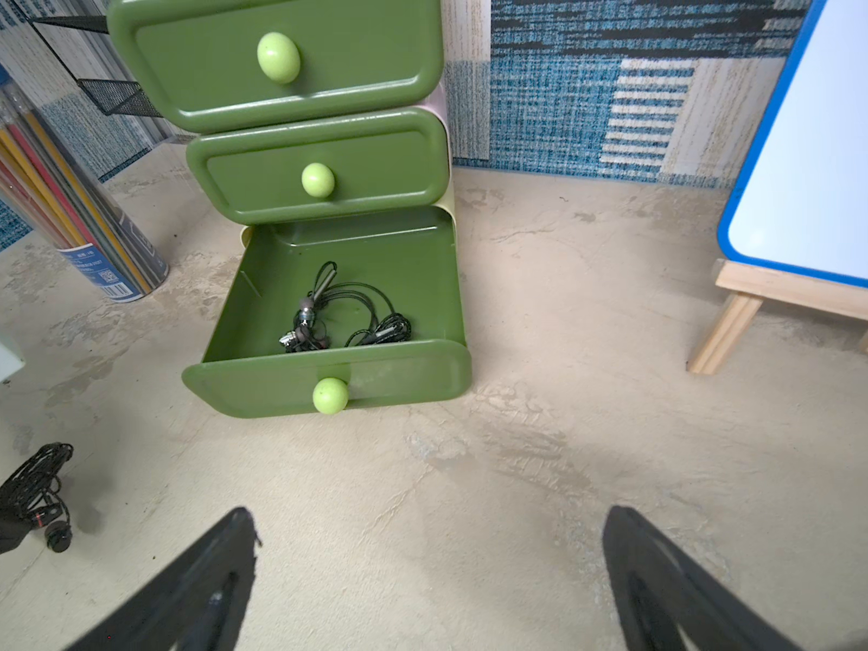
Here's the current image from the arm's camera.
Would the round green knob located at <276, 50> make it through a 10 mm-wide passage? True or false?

false

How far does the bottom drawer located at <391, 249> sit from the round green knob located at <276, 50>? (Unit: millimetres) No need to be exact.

204 mm

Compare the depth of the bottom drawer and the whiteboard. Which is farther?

the bottom drawer

